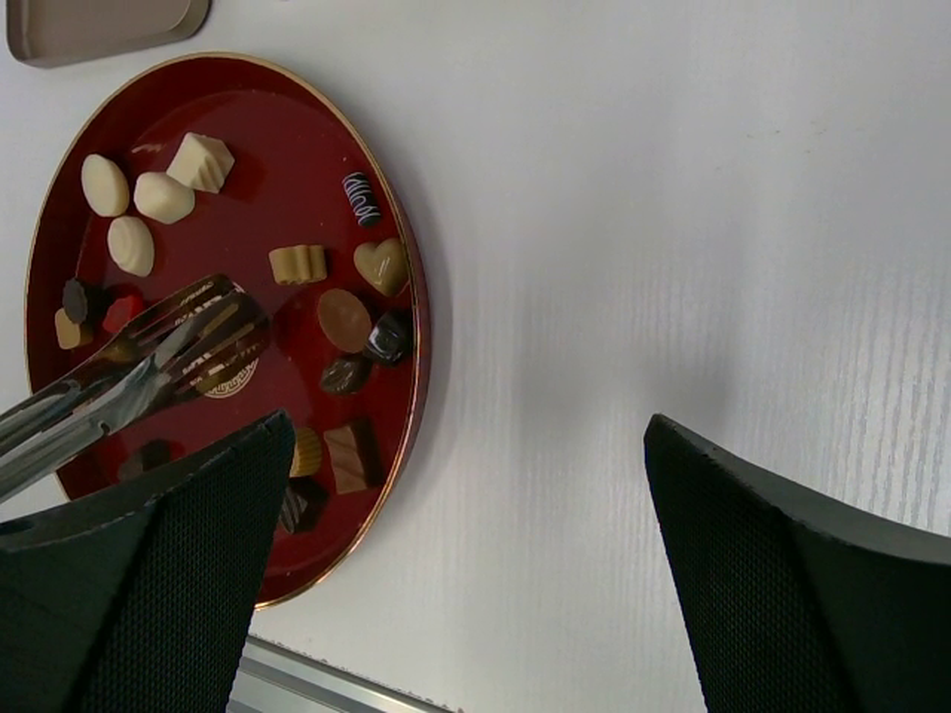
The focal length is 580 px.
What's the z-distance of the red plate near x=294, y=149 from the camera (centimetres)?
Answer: 30.7 centimetres.
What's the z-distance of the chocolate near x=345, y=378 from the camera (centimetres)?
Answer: 28.6 centimetres.
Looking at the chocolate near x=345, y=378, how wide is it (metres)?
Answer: 0.024 metres.
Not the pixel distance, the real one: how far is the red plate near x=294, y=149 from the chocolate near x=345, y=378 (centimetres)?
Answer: 12.6 centimetres.
